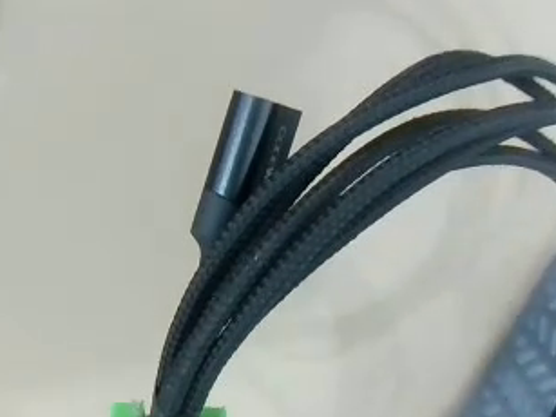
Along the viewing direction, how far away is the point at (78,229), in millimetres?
262
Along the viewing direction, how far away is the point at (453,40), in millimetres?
260
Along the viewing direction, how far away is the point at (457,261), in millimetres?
299
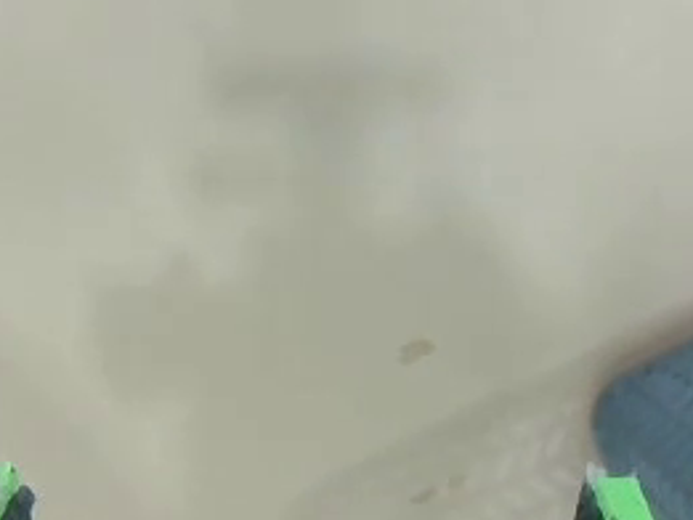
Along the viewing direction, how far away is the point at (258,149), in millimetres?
353
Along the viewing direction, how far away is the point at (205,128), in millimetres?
351
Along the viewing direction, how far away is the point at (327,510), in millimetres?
371
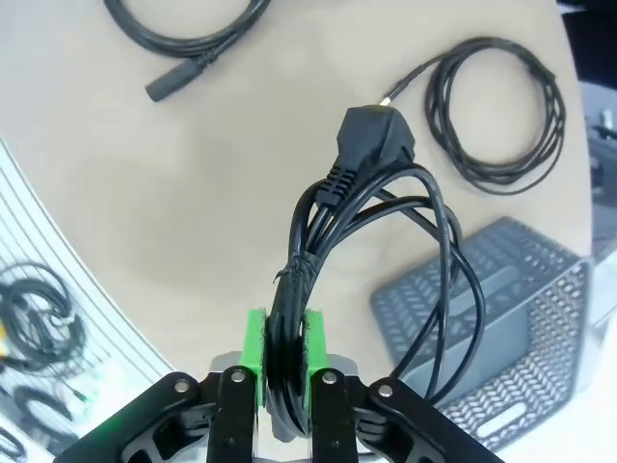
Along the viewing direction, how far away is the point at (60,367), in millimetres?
538
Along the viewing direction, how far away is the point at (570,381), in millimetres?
368
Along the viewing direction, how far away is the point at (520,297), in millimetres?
260
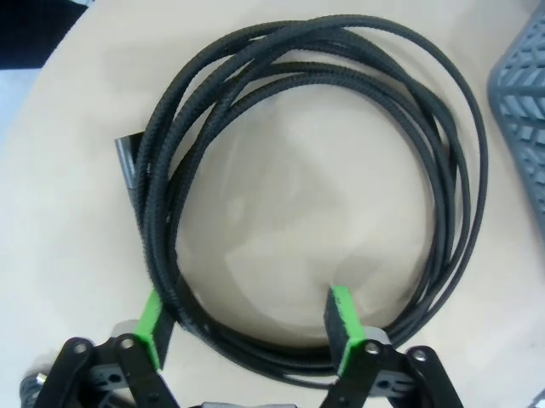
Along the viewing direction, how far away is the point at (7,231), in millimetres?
121
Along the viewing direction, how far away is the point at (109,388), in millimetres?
83
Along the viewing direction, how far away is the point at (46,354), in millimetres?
148
